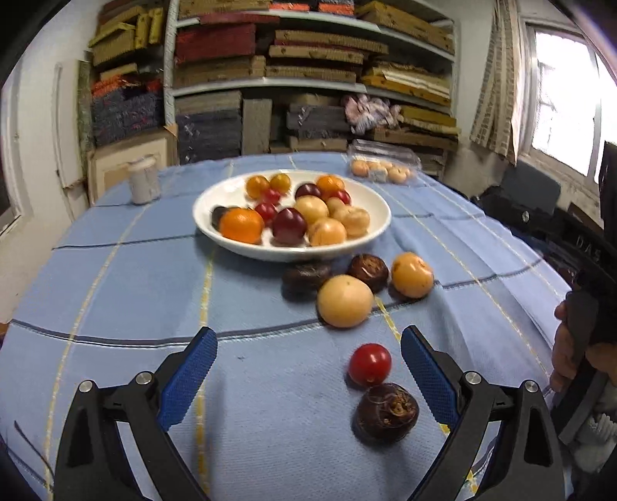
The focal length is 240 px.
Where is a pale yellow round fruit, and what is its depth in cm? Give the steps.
Location: (345, 301)
Opposite edges: (318, 291), (371, 313)
Apparent span = sqrt((371 - 318)**2 + (313 - 291)**2) = 57 px
Real span ~ 4.6 cm
Distance = focal length * real span / apparent span = 240 * 4.6 / 57 = 19.4 cm
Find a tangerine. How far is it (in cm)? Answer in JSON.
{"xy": [241, 224], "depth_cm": 23.2}
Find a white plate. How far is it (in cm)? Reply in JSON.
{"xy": [370, 200], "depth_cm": 34.3}
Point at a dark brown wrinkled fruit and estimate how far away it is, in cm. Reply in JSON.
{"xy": [386, 411], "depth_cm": 11.3}
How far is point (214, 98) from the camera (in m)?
1.040
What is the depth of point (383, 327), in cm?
19.2
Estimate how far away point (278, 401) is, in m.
0.137
